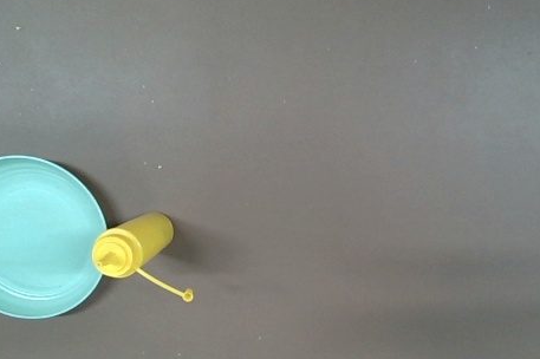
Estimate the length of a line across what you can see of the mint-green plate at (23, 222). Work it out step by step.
True span: about 19.6 cm
Edge pixels: (12, 315), (31, 157)
Span in pixels = sqrt((31 - 12)^2 + (315 - 157)^2) = 159 px
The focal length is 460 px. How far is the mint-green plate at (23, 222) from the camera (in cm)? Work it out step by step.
Depth = focal length * true span / span in pixels = 460 * 19.6 / 159 = 56.7 cm
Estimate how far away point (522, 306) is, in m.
0.582
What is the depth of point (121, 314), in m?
0.583
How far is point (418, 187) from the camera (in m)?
0.556
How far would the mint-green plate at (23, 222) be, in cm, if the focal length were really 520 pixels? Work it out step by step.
Depth = focal length * true span / span in pixels = 520 * 19.6 / 159 = 64.1 cm
